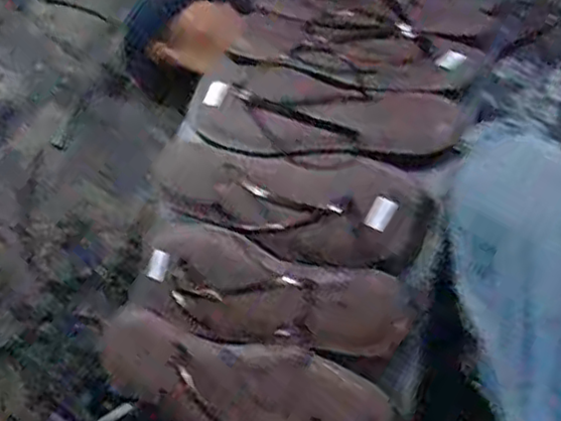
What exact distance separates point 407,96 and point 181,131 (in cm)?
20.7

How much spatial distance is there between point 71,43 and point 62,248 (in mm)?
241

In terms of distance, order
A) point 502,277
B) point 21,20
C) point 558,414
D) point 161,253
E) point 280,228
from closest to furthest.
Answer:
point 558,414
point 502,277
point 280,228
point 161,253
point 21,20

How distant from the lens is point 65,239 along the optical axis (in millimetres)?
696

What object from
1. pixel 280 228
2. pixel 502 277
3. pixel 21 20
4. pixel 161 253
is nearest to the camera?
pixel 502 277

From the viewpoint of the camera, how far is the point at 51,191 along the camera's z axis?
71.8 cm

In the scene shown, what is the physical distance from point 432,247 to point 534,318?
85 mm

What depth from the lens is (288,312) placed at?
1.767ft

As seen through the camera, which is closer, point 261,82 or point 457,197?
point 457,197

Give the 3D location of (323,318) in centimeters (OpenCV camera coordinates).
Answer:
(3.2, 8.1, 52.6)

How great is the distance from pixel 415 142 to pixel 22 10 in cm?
51.3

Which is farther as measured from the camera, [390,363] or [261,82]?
[261,82]

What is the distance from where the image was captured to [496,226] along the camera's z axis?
19.84 inches

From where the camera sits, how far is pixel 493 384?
0.47 metres

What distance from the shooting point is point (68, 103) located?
754 mm

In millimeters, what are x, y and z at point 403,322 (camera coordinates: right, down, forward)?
(87, 80, 500)

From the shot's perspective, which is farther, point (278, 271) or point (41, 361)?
point (41, 361)

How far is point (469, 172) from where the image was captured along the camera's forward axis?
1.731 ft

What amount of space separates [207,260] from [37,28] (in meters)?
0.40

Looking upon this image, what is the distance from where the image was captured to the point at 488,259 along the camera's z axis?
498mm

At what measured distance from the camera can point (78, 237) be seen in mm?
694

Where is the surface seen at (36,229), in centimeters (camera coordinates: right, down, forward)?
(-24.3, 1.9, 70.3)

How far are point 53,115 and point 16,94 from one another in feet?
0.17
